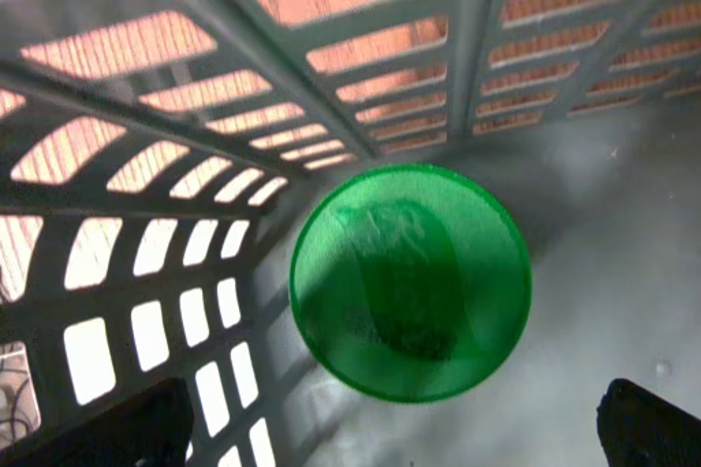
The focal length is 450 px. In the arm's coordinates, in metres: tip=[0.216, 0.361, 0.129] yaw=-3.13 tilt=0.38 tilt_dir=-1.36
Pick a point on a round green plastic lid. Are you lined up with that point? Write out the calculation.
Round green plastic lid: at (410, 264)
Where the gripper would land: (395, 359)
Error right in the picture ≈ 0.003 m
Error up in the picture ≈ 0.027 m
Picture right, in the arm's axes = (cos(yaw), sin(yaw)) = (cos(-3.13), sin(-3.13)) = (-1.000, -0.012)
Picture up, in the arm's axes = (-sin(yaw), cos(yaw)) = (0.012, -1.000)
Move = error right × picture right + error up × picture up = 0.003 × (-1.000, -0.012) + 0.027 × (0.012, -1.000) = (-0.003, -0.027) m
Goal = tip + move = (0.216, 0.361) + (-0.003, -0.027) = (0.213, 0.334) m
Length of the move = √((-0.003)² + (-0.027)²) = 0.027 m
Lined up (within 0.02 m)? 0.027 ≥ 0.02, so no
